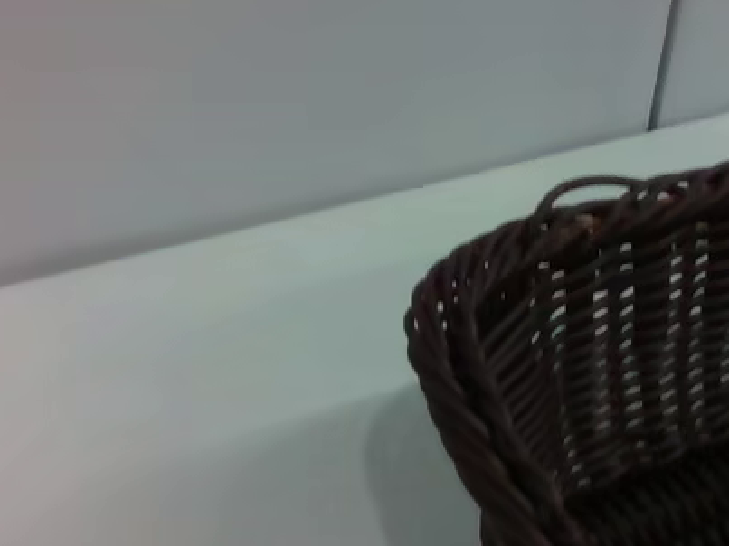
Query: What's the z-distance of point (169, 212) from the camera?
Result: 448 mm
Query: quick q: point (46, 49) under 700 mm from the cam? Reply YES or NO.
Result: YES
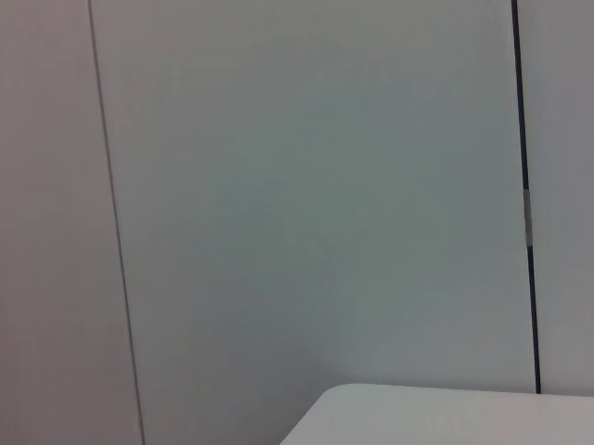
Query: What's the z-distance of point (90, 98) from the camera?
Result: 562 mm
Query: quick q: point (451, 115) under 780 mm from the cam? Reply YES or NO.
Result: YES
